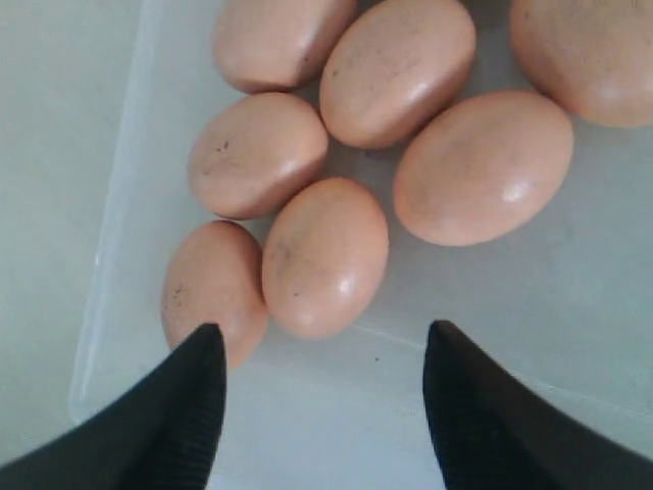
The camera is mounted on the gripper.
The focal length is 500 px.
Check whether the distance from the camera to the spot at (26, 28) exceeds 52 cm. No.
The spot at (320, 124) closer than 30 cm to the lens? Yes.
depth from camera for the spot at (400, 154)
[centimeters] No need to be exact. 20 cm.
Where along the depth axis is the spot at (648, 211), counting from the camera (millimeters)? 175 mm.
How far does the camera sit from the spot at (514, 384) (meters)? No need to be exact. 0.09 m.
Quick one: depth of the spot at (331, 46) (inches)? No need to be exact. 7 in.
